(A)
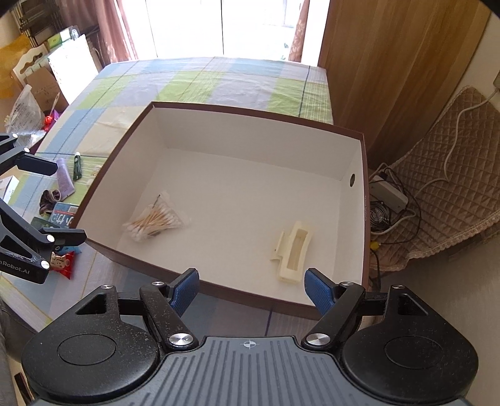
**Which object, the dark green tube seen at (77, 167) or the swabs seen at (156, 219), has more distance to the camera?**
The dark green tube is farther.

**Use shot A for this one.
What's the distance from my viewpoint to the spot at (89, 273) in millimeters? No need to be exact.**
Around 317 mm.

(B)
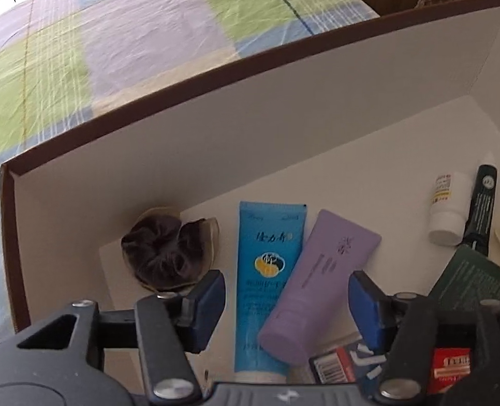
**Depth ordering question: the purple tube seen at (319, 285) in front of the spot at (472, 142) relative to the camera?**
yes

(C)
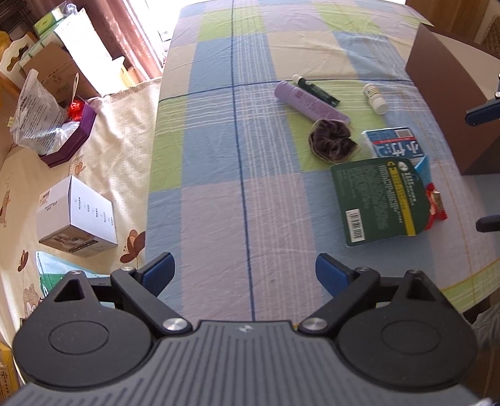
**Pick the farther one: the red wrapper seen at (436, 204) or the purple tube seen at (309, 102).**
The purple tube lies farther out.

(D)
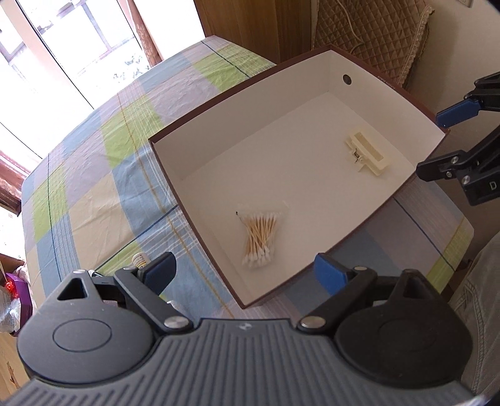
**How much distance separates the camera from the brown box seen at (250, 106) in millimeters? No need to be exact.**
Depth: 348 mm.

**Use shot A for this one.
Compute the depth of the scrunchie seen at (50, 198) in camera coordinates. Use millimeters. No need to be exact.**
Roughly 346 mm from the viewpoint.

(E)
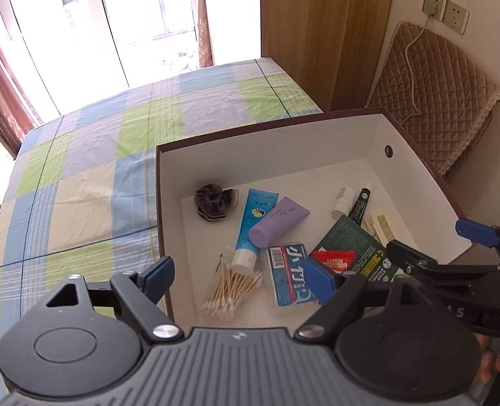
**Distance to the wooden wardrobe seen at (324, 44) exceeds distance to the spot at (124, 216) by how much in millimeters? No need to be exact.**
Close to 300 mm.

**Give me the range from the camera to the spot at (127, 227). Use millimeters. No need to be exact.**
That's 361 mm.

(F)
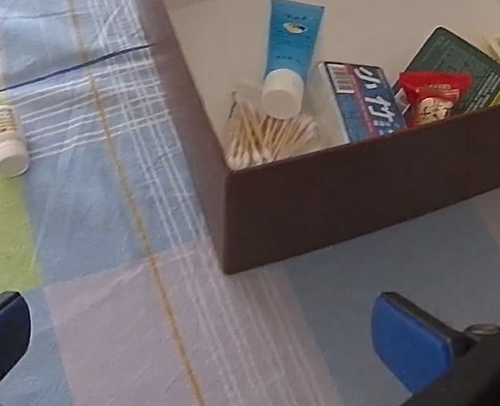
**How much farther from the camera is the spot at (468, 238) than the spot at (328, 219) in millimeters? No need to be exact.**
Just about 51 mm.

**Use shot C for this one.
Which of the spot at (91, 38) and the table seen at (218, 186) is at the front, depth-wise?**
The table seen at (218, 186).

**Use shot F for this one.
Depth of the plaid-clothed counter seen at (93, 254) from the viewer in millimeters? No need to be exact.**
It's about 347 mm away.

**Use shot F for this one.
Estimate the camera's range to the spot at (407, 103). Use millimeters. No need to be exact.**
It's 404 mm away.

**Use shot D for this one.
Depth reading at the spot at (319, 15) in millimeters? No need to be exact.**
Approximately 641 mm.

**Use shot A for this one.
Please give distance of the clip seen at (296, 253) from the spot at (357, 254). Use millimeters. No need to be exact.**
I'd say 90 mm.

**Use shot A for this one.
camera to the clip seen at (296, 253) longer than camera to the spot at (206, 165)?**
no

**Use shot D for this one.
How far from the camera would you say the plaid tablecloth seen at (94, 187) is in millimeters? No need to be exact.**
The camera is 428 mm from the plaid tablecloth seen at (94, 187).

